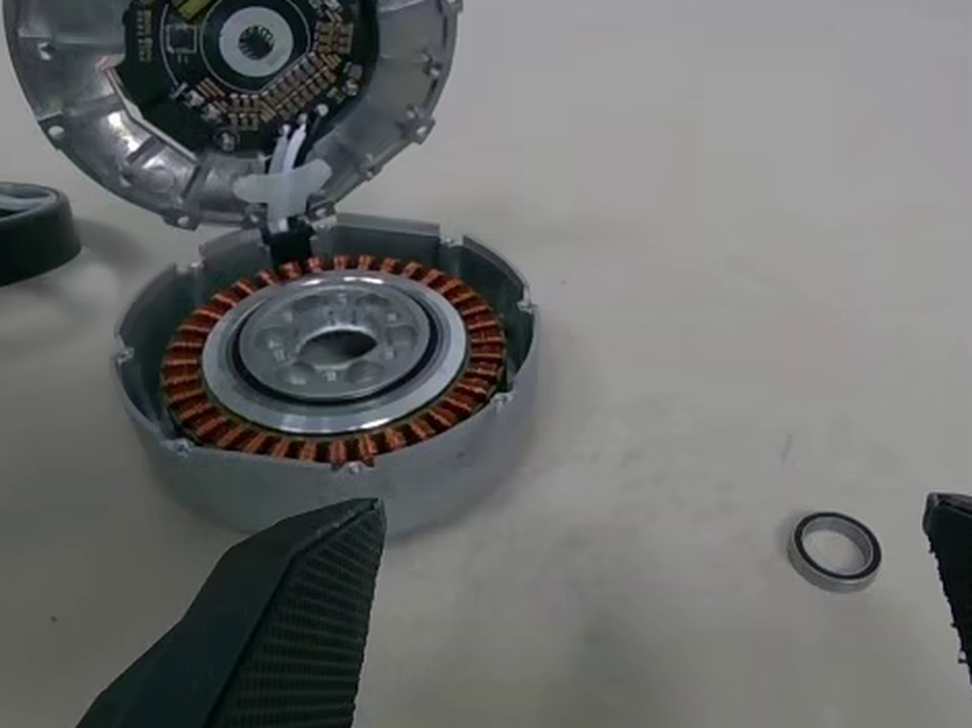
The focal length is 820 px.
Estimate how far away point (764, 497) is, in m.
0.183
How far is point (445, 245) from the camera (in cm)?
20.6
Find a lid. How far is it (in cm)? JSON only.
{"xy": [191, 67], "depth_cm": 17.0}
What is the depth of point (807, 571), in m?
0.166
